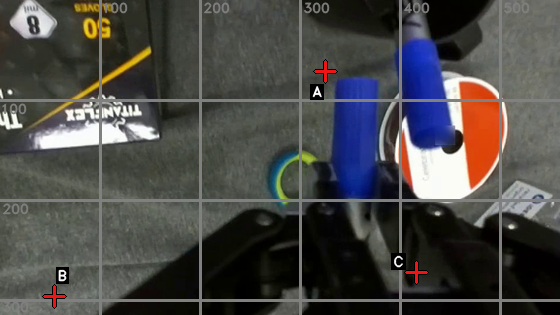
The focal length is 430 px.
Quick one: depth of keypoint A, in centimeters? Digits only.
31.0
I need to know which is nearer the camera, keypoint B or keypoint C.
keypoint C
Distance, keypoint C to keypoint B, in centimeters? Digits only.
27.6
